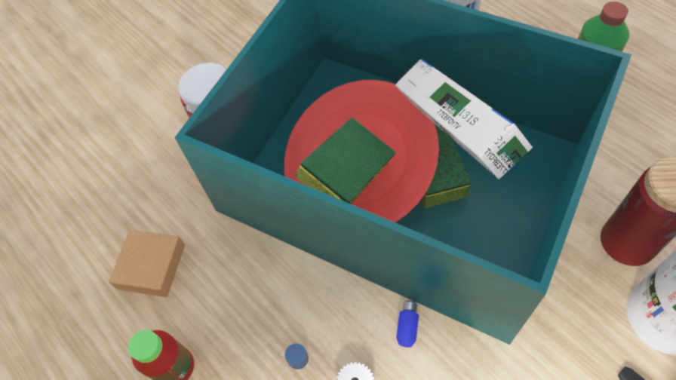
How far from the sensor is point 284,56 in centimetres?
75.1

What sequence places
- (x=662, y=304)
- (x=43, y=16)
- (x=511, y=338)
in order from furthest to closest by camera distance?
(x=43, y=16)
(x=511, y=338)
(x=662, y=304)

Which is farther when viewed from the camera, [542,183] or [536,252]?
[542,183]

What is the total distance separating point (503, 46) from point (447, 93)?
11.9 centimetres

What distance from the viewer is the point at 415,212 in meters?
0.729

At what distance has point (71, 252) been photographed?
2.432ft

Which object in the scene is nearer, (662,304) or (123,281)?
(662,304)

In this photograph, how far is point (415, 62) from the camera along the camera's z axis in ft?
2.559

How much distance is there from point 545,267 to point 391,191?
24.0 cm

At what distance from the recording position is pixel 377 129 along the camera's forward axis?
29.21 inches

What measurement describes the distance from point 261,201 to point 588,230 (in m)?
0.400

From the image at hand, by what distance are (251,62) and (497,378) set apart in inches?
17.97

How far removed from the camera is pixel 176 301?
0.697m

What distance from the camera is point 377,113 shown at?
2.448ft

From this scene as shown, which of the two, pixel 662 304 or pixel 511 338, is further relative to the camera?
pixel 511 338

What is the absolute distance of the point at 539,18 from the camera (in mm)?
881

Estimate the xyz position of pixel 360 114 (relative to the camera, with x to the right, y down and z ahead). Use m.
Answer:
(0.029, -0.100, 0.756)

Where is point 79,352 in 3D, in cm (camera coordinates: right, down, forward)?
(-30.5, 19.2, 67.4)

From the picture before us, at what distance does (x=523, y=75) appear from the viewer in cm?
70.6

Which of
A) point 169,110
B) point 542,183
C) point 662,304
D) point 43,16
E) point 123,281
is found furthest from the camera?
point 43,16

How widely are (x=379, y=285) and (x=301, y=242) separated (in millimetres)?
107

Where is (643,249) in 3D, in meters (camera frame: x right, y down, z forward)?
(0.338, 0.066, 0.630)

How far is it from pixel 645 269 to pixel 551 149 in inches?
7.40
